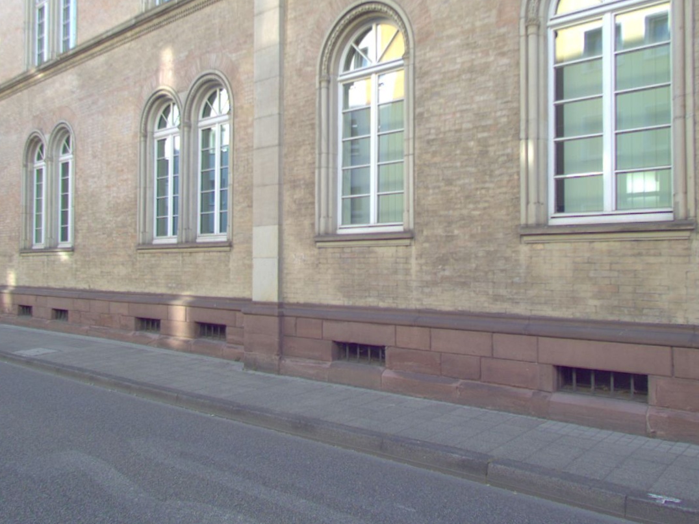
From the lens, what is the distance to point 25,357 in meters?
10.7

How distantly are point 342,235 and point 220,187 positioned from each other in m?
3.32

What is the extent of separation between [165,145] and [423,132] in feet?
21.2

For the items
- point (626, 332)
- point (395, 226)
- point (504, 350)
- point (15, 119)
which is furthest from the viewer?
point (15, 119)

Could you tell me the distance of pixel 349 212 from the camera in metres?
8.67

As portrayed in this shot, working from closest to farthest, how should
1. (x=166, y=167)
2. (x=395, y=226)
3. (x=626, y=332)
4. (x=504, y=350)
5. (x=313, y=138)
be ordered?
1. (x=626, y=332)
2. (x=504, y=350)
3. (x=395, y=226)
4. (x=313, y=138)
5. (x=166, y=167)

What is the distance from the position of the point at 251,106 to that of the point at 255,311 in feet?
10.2

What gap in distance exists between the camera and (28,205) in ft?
50.2

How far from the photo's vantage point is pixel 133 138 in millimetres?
11977

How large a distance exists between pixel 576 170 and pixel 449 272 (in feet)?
5.52

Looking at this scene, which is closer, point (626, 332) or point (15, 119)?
point (626, 332)

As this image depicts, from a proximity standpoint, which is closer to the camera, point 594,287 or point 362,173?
point 594,287

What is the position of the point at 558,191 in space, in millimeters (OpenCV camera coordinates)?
(2076, -691, 6574)

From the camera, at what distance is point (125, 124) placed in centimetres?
1211

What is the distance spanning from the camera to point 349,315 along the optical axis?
797 cm

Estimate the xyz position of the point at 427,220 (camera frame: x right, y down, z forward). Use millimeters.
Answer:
(868, -455, 7330)

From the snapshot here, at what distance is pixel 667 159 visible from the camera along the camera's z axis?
6.38m

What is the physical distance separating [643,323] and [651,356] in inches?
12.0

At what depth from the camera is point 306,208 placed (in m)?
8.53

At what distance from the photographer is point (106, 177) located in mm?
12685

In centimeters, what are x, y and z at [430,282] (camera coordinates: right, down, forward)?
(89, 22, 727)

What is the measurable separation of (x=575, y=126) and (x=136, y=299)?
320 inches

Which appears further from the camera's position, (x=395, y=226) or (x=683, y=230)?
(x=395, y=226)
